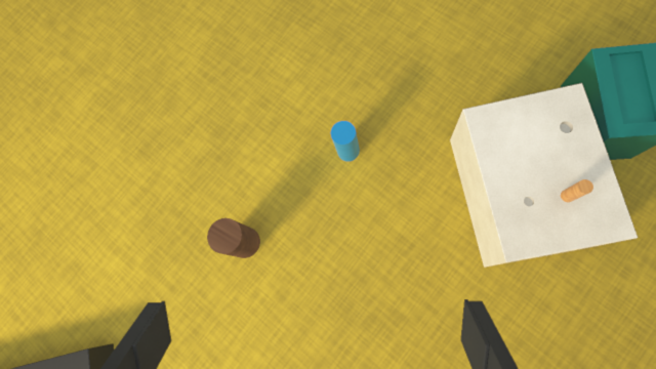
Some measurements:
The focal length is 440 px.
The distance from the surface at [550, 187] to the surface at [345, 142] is 149 mm.
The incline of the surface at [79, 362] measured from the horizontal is 0 deg.
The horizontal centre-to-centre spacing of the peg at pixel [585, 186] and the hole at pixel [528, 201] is 25 mm.
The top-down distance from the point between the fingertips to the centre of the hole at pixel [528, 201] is 139 mm.
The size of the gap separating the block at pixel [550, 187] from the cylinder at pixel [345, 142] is 80 mm.
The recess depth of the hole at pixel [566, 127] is 5 mm.
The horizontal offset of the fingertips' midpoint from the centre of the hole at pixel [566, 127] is 193 mm.
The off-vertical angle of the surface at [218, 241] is 90 deg.
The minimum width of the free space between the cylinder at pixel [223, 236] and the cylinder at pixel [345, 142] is 99 mm.
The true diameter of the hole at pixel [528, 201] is 7 mm.
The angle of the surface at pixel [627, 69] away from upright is 90 deg.
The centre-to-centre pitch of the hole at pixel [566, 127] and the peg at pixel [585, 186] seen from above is 49 mm.
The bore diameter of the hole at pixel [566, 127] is 9 mm.
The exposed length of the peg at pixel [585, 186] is 28 mm.
